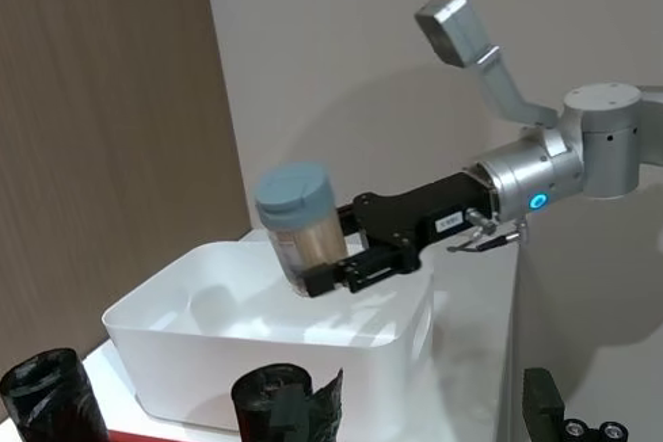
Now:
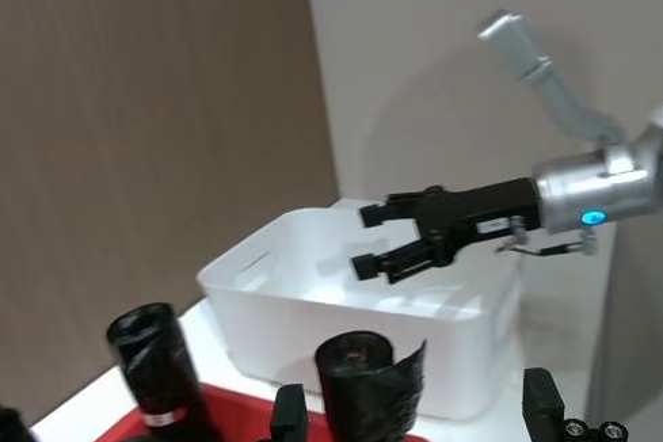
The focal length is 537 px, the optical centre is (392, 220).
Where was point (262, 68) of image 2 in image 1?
[167, 101]
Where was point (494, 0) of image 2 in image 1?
[397, 38]
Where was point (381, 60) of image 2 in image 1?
[290, 93]
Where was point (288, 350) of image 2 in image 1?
[201, 389]
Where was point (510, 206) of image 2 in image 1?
moved
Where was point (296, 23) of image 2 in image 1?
[202, 56]
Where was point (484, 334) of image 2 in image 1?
[400, 358]
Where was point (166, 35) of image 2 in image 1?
[61, 67]
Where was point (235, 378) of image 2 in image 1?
[144, 423]
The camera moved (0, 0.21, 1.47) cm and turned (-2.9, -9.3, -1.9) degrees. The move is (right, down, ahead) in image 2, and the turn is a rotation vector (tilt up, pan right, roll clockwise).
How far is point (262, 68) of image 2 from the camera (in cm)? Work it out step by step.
Match in image 1: (167, 101)
Lens distortion: small
Without the rotation = (167, 101) rotated by (2.9, 9.3, 1.9) degrees = (266, 73)
Disparity in y = 73 - 68 = 5 px, too small to triangulate
Depth by eye ≈ 79.1 cm
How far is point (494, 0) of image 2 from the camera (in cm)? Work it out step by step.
Match in image 1: (397, 38)
Lens distortion: small
Without the rotation = (397, 38) rotated by (2.9, 9.3, 1.9) degrees = (493, 6)
Disparity in y = 6 - 0 = 6 px, too small to triangulate
Depth by eye ≈ 76.4 cm
